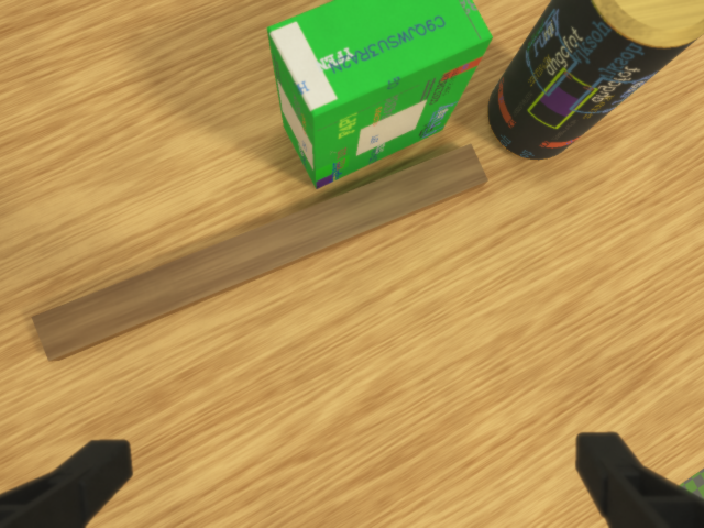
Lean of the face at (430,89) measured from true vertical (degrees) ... 0
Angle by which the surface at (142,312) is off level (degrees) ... 0
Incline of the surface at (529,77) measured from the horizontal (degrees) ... 90
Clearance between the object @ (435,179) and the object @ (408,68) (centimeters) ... 1.0
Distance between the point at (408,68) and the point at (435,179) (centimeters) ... 9.5
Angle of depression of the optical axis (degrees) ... 81
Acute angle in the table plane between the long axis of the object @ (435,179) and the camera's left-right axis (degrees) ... 23
